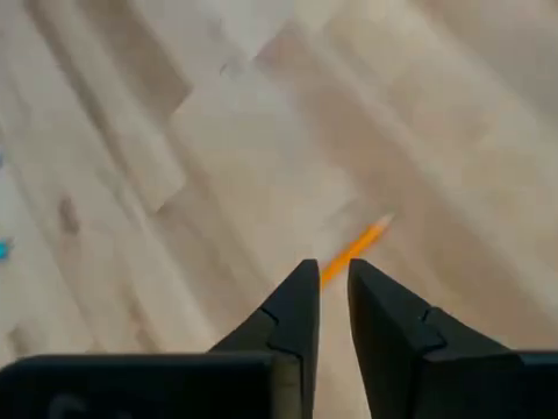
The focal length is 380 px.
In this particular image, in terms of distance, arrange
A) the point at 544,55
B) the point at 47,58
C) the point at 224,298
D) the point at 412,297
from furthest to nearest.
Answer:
the point at 47,58 → the point at 224,298 → the point at 544,55 → the point at 412,297

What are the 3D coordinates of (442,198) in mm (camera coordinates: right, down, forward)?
(86, -6, 194)

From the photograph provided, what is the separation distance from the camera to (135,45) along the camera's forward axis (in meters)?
0.30

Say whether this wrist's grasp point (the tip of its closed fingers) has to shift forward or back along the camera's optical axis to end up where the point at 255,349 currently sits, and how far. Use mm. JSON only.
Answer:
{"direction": "back", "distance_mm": 50}

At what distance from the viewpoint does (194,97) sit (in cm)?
27.0

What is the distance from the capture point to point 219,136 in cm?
25.7

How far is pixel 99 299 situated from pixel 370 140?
9.04 inches

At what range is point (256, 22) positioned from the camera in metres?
0.25

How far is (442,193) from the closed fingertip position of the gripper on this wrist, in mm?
114

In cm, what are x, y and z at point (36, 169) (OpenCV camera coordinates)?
(-20.9, -3.5, 33.5)

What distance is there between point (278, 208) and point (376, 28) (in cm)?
12.1

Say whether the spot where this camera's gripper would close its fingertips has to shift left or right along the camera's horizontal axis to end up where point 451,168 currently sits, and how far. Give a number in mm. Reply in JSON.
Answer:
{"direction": "right", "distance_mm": 74}

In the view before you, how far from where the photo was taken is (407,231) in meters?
0.20

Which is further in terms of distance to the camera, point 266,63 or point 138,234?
point 138,234

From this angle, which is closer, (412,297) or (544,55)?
(412,297)

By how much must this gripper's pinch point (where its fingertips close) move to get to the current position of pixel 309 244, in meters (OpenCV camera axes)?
(0.002, 0.003, 0.115)

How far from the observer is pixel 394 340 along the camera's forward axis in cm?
6.6

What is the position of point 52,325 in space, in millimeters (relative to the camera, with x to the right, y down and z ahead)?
(-180, 93, 310)

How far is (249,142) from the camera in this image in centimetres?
24.7

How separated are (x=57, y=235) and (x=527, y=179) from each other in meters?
0.34

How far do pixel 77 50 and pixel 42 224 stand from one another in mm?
150

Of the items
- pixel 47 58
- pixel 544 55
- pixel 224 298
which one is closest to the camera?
pixel 544 55

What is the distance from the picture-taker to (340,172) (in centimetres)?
21.9

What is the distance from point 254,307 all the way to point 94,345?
0.458 ft

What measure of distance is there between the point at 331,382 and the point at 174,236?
140mm

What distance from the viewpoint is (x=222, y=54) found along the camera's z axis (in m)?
0.26

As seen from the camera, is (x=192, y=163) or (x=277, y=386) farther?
(x=192, y=163)
